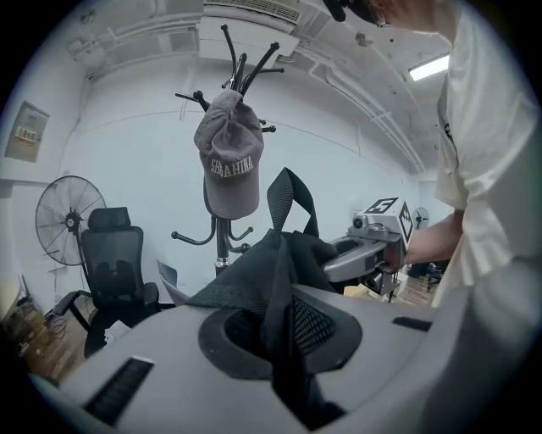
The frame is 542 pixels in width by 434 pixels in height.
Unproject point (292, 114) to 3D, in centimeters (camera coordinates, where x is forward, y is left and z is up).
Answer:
(134.2, -25.0, 130.1)

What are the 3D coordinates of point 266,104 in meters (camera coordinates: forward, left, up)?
(1.220, 0.076, 1.346)

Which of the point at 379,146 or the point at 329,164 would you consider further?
the point at 379,146

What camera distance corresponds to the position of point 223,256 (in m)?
0.33

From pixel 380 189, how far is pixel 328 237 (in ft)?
5.60

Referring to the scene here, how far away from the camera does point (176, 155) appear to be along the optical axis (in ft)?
3.27

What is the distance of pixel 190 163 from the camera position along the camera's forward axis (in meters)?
1.06

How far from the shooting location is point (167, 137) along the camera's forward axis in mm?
932

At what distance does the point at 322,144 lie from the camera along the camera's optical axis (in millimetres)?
1538

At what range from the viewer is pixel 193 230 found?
44.44 inches

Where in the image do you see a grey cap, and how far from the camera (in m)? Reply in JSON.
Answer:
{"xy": [229, 162], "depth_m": 0.185}

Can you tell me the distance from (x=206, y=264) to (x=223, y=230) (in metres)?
1.14

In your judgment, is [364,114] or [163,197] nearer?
[163,197]

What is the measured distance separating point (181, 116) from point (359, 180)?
8.528 ft

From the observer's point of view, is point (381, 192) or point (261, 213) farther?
point (381, 192)

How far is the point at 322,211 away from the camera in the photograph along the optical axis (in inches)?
64.32

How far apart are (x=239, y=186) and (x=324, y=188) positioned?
1.60 metres

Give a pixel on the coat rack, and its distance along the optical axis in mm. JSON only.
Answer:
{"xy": [222, 247], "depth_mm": 322}

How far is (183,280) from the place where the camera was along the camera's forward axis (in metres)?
1.11
